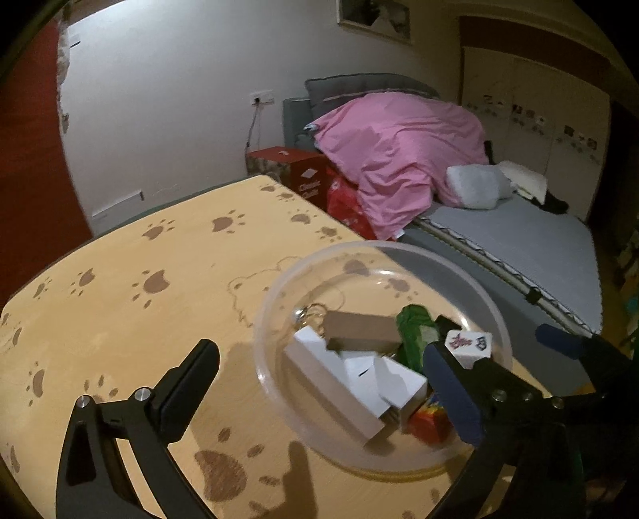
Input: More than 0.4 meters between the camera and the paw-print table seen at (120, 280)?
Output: no
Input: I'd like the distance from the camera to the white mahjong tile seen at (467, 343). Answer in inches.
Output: 6.3
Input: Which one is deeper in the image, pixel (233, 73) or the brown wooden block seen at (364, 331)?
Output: pixel (233, 73)
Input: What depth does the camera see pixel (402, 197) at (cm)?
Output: 108.2
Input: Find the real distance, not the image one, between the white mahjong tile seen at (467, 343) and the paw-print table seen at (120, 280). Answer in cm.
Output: 41.3
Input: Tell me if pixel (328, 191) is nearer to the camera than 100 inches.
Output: yes
